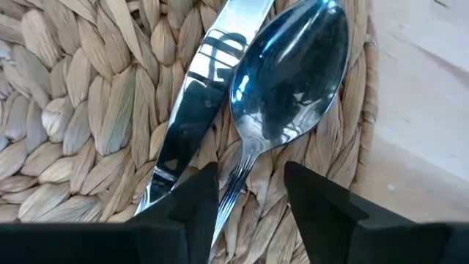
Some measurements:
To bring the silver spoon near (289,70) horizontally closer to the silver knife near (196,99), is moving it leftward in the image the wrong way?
no
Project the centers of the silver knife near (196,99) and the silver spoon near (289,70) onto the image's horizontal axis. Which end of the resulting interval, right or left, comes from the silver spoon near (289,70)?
right
